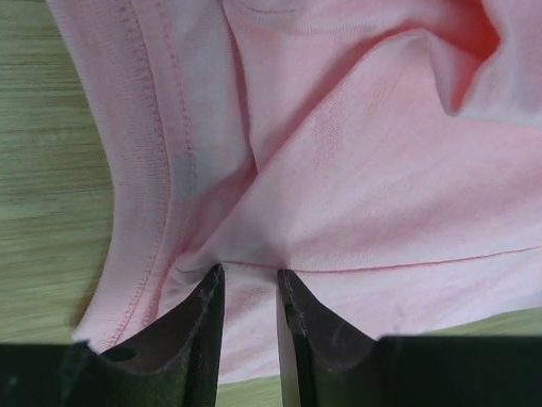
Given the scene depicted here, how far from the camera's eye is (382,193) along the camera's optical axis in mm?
141

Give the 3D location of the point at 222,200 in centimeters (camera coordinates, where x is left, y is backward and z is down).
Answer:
(1.5, -12.7, -0.1)

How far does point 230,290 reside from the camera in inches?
6.15

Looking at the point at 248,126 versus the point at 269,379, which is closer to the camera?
the point at 248,126

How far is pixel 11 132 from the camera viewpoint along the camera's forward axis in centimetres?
9.7

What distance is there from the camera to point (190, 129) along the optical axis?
0.109m

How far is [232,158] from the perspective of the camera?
11.9 cm

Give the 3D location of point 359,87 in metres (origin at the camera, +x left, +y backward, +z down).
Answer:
(-0.023, -0.112, -0.030)

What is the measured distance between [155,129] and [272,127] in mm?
31

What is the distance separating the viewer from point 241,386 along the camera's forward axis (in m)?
0.218

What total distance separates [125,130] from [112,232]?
36mm

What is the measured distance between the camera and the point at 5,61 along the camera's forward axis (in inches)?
3.45

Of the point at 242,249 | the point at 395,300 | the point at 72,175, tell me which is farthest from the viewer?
the point at 395,300

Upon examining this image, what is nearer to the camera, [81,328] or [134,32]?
[134,32]

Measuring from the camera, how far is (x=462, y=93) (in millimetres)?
113

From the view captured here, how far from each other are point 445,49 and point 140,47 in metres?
0.074

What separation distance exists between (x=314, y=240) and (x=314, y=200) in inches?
0.73

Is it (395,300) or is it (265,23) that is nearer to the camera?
(265,23)

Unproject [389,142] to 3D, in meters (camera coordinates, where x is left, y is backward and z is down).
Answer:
(-0.035, -0.127, -0.018)

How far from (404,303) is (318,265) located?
60 millimetres

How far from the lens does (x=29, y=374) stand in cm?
3.1

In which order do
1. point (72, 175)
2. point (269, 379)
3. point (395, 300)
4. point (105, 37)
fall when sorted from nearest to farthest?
1. point (105, 37)
2. point (72, 175)
3. point (395, 300)
4. point (269, 379)
